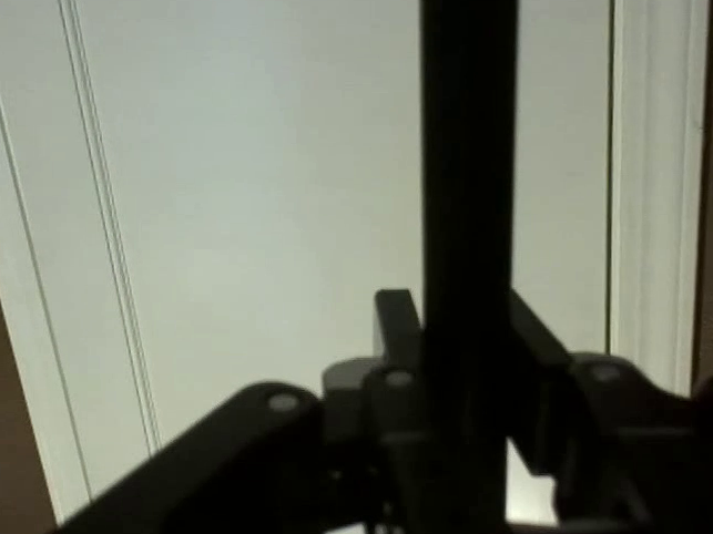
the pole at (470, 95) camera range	13.2 cm
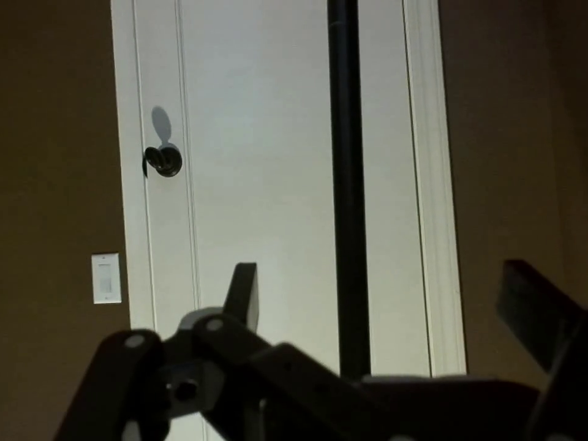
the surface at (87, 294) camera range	106.9 cm
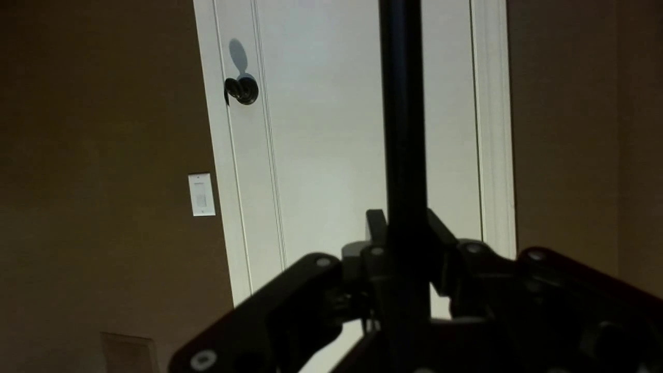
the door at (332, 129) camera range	88.6 cm
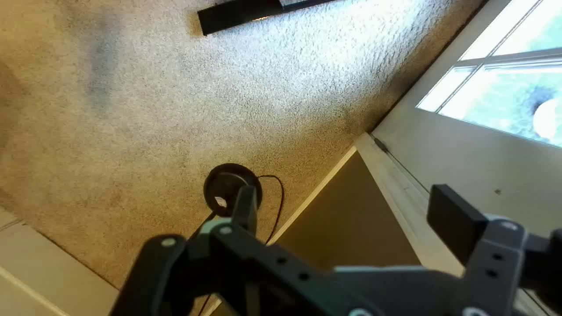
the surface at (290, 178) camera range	111.9 cm
